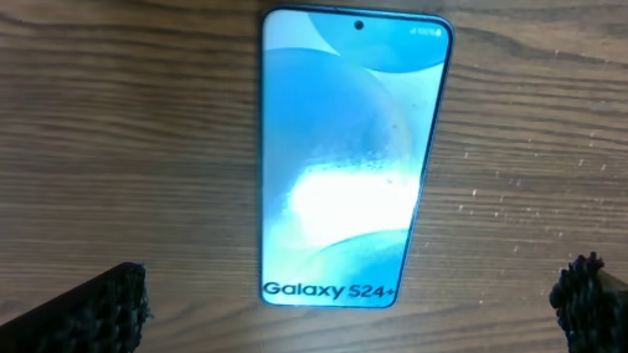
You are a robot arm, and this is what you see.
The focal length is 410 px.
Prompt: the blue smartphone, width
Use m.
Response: 0.073 m.

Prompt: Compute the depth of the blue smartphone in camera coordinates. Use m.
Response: 0.165 m.

